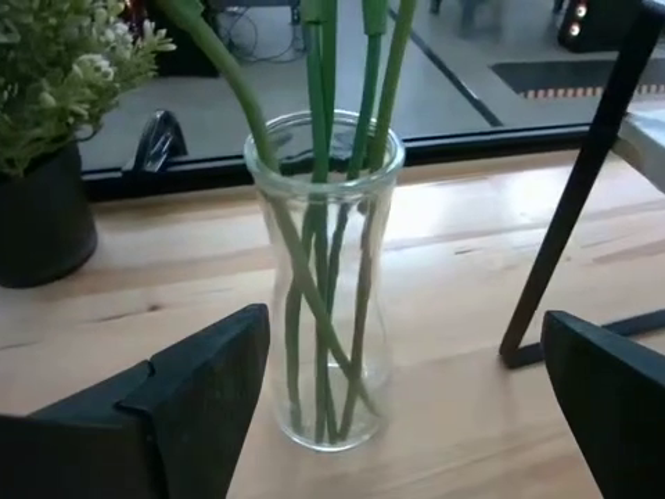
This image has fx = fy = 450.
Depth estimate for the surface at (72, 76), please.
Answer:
Roughly 185mm.
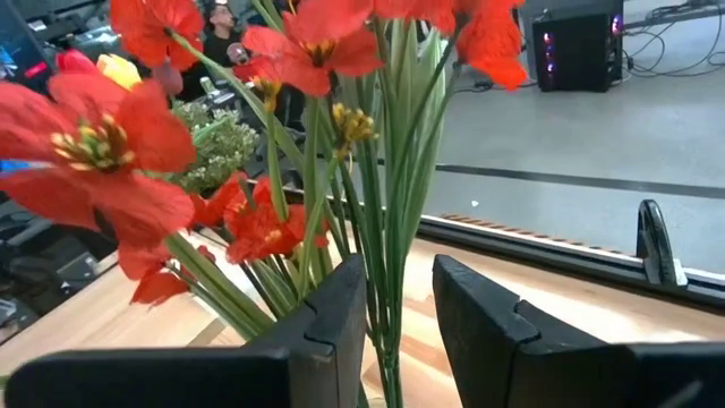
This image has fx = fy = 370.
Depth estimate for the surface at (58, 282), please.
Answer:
Roughly 618mm.
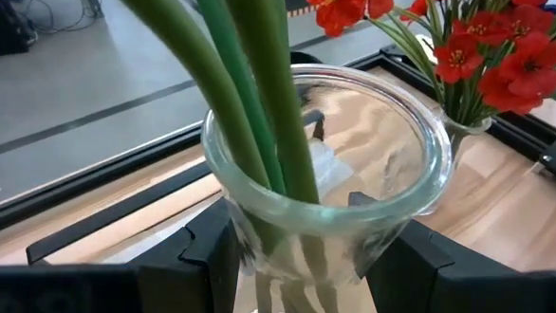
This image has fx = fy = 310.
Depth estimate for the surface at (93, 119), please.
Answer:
Roughly 1724mm.
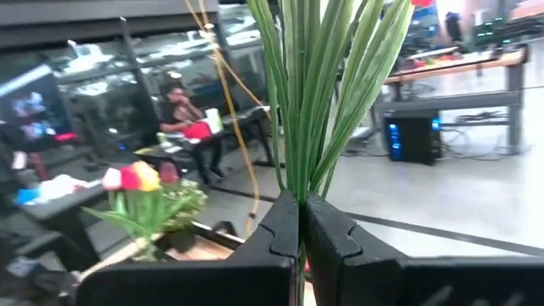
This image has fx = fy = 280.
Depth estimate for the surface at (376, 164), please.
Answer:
Roughly 2882mm.
